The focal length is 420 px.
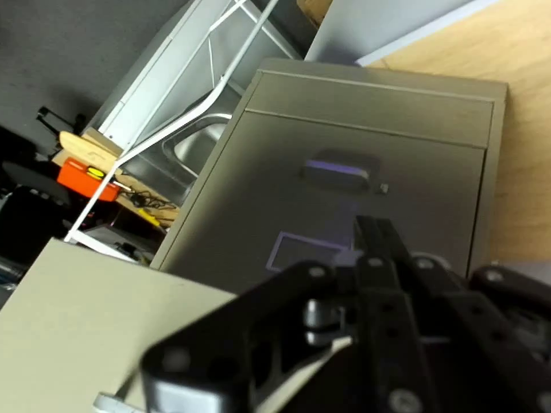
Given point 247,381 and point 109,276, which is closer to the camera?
point 247,381

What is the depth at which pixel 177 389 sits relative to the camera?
0.08 metres

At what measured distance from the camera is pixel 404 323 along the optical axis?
0.09 metres

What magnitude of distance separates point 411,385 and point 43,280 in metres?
0.41

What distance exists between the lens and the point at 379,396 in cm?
6.9

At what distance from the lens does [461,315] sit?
0.09 metres

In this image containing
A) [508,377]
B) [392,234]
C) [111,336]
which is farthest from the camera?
[111,336]

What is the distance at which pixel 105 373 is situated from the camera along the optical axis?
34.0 cm

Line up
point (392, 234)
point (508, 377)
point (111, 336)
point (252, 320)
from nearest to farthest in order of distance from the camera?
point (508, 377) < point (252, 320) < point (392, 234) < point (111, 336)

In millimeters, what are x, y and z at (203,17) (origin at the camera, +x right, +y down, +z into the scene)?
(-256, -675, 1514)

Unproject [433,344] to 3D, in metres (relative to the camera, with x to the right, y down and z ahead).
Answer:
(0.037, 0.032, 0.097)

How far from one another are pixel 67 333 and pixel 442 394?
0.36 metres

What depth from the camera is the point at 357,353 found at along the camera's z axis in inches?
3.56

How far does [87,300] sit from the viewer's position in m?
0.38

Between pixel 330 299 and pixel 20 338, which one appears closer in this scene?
pixel 330 299

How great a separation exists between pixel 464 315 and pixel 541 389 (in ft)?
0.08

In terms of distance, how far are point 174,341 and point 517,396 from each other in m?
0.07

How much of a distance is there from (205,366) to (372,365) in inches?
1.31

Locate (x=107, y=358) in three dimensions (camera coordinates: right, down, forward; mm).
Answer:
(-136, 123, 346)

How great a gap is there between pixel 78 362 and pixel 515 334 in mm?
351

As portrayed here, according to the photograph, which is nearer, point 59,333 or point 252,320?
point 252,320

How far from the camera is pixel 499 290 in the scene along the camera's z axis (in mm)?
112

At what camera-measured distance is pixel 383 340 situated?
0.09 metres
